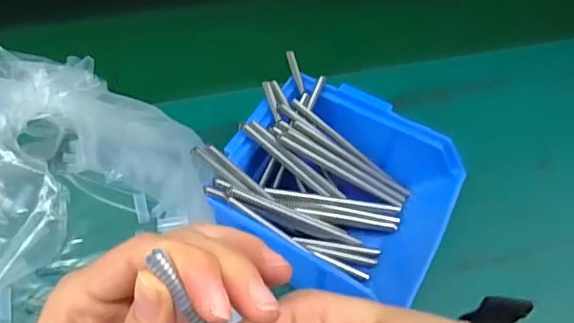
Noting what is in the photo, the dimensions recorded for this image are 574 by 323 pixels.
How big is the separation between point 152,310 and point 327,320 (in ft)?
0.24

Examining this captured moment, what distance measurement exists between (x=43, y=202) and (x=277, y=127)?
0.15 metres

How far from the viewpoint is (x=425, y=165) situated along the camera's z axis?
0.37 meters

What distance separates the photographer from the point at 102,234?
1.183 ft

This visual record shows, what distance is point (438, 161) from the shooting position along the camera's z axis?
14.03 inches

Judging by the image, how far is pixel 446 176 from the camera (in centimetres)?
35.9

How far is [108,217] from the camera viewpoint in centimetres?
36.4

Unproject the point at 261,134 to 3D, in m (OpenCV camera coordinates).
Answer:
(-0.017, -0.018, 0.333)

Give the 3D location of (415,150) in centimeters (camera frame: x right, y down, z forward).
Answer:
(8.9, -0.8, 36.5)

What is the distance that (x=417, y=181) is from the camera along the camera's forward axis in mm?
385

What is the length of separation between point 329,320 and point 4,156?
192 mm

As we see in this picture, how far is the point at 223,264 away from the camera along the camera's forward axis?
0.17 meters

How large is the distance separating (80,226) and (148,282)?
0.23 meters

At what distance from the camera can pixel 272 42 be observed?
136.9 cm

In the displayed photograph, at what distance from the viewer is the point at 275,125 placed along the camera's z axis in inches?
13.57

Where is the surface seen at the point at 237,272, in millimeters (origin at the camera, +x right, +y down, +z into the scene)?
(-16, 34, 166)
